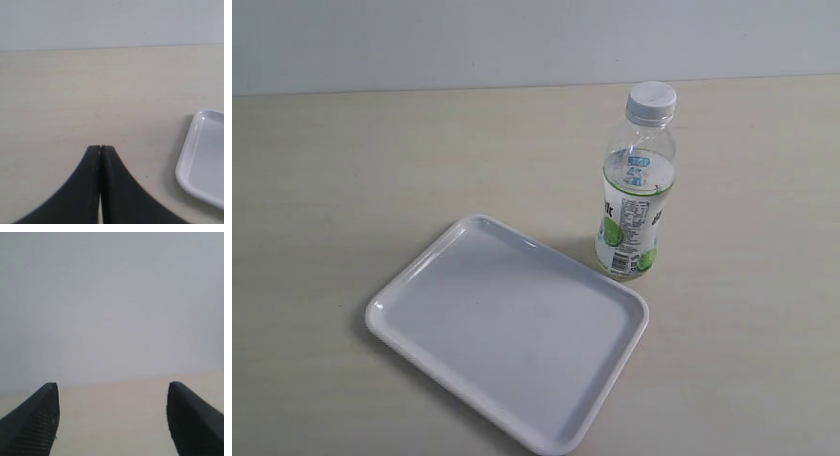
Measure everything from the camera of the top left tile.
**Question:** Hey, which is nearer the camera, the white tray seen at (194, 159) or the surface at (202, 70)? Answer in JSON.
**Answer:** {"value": "white tray seen at (194, 159)"}

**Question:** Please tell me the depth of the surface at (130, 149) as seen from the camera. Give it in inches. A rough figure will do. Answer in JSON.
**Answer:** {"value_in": 14}

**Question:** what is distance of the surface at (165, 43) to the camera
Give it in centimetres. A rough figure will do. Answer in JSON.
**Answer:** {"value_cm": 69}

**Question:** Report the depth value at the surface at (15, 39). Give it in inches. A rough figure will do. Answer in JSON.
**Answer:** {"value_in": 24}

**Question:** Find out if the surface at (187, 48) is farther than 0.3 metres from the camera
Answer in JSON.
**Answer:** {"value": true}

